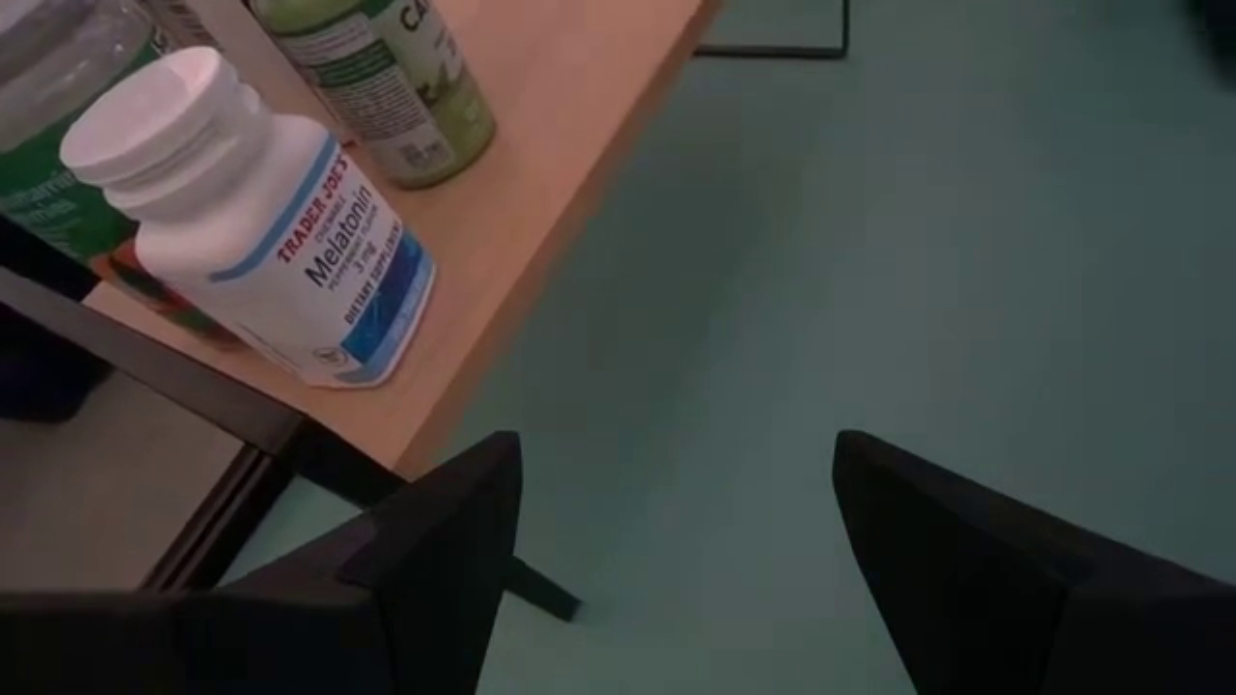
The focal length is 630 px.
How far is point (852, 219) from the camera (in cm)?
34.5
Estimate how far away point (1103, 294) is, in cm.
27.9
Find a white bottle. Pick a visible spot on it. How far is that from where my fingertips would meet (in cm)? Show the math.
Where the fingertips would meet: pixel (681, 463), depth ≈ 11.0 cm
White bottle: pixel (277, 240), depth ≈ 14.2 cm
Forward = object depth - fingertip depth = 14.2 - 11.0 = 3.2 cm
Right of the fingertips ≈ -8.9 cm
Down from the fingertips ≈ -4.5 cm
Straight-line distance = √(forward² + right² + down²) = √(3.2² + (-8.9)² + (-4.5)²) = 10.5 cm
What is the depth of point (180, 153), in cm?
12.5
